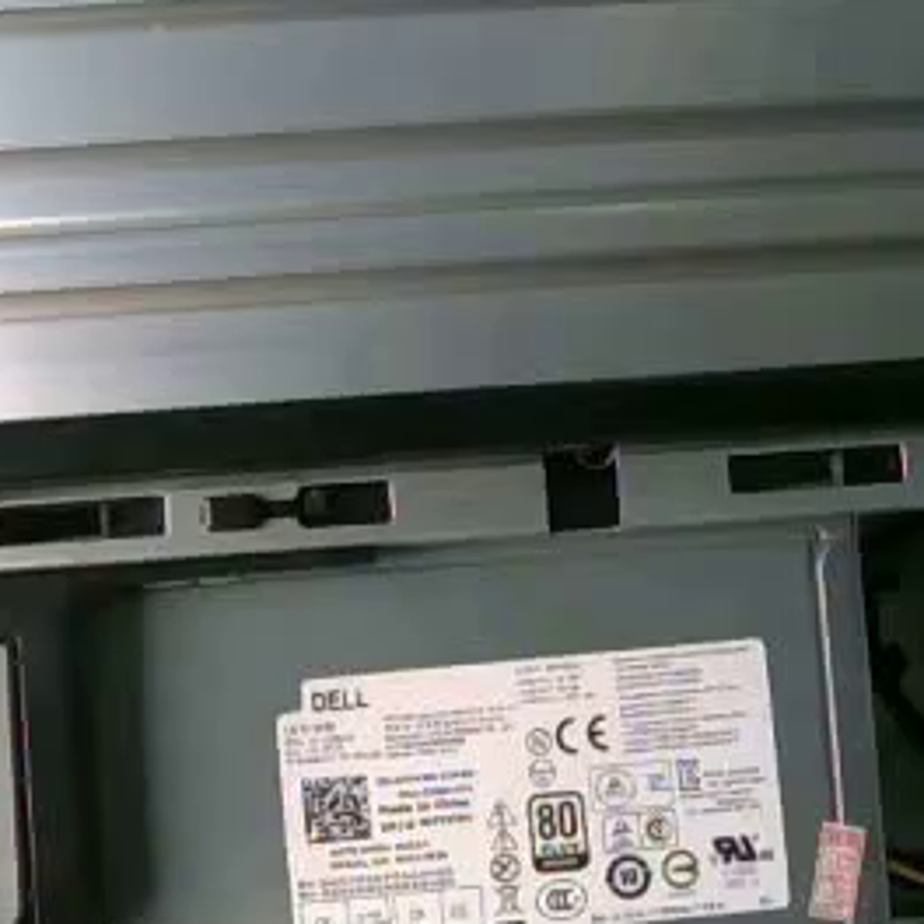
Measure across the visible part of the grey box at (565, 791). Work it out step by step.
Real size ≈ 12.1 cm
Endpoints: (101, 833), (871, 765)
Size in the image = √((871 - 101)² + (833 - 765)²) = 773 px
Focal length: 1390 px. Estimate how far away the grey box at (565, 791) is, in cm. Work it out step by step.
Depth = focal length × real size / size in the image = 1390 × 12.1 / 773 = 21.8 cm
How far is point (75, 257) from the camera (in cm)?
37.8
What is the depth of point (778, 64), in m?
0.387
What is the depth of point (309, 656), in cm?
21.6
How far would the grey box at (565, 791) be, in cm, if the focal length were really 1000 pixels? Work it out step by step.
Depth = focal length × real size / size in the image = 1000 × 12.1 / 773 = 15.7 cm
